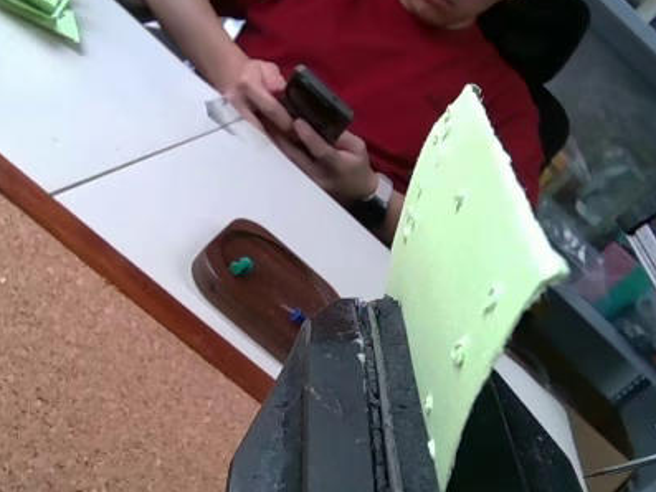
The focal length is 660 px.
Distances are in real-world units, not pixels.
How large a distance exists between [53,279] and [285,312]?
0.144 metres

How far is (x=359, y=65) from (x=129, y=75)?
0.455 m

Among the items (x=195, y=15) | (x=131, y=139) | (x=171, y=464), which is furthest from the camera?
(x=195, y=15)

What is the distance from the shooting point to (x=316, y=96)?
2.262ft

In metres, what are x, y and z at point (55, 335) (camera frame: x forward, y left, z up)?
(0.227, 0.097, -0.032)

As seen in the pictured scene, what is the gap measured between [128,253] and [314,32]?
651 millimetres

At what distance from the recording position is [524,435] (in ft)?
0.222

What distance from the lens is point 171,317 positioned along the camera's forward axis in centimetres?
28.0

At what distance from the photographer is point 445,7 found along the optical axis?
89.3 cm

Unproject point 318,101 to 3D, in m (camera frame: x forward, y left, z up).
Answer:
(0.691, 0.011, 0.152)

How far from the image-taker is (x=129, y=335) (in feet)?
0.835

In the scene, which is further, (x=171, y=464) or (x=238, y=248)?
(x=238, y=248)

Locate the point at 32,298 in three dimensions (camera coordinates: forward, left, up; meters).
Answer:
(0.233, 0.108, -0.019)

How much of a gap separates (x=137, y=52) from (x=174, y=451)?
1.432 feet

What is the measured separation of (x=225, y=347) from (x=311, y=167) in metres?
0.455

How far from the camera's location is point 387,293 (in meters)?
0.095

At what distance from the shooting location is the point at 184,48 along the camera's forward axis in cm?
73.7

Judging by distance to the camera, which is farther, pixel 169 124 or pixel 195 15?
pixel 195 15

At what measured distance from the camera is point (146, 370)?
0.246 m

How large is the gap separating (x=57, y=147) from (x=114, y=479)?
21.8 centimetres

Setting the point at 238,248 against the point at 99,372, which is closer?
the point at 99,372

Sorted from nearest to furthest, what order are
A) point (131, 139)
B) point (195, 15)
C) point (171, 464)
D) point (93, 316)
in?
point (171, 464), point (93, 316), point (131, 139), point (195, 15)

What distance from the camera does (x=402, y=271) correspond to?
88mm
